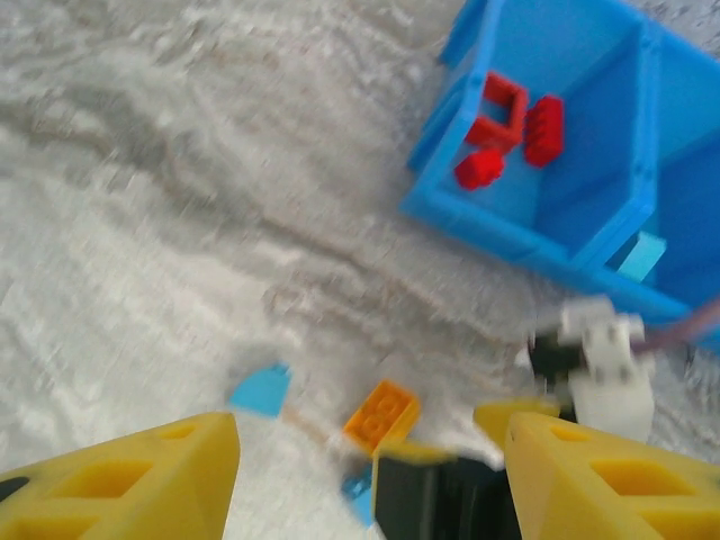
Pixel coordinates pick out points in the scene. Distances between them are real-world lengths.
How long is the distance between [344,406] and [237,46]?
312mm

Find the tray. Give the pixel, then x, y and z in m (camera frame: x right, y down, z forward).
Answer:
(496,233), at (0.101, -0.029, 0.341)

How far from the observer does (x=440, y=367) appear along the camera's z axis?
0.35 metres

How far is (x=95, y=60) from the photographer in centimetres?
33.3

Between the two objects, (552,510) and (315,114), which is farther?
(315,114)

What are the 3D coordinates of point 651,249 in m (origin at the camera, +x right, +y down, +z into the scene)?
(0.262, -0.020, 0.399)

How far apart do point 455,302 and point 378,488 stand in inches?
7.58

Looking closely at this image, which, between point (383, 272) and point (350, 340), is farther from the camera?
point (383, 272)

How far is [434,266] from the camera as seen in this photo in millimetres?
377

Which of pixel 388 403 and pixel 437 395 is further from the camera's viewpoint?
pixel 437 395

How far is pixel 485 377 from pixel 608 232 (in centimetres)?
14.7

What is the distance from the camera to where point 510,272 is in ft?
1.31

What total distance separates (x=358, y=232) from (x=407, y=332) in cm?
9.0

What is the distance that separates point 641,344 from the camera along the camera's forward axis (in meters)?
0.17

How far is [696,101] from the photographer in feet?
1.43

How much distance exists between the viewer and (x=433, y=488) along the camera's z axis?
0.18 m

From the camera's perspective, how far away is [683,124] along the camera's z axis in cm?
46.1

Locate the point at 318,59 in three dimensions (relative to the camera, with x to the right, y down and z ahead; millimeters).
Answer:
(-42, -193, 401)
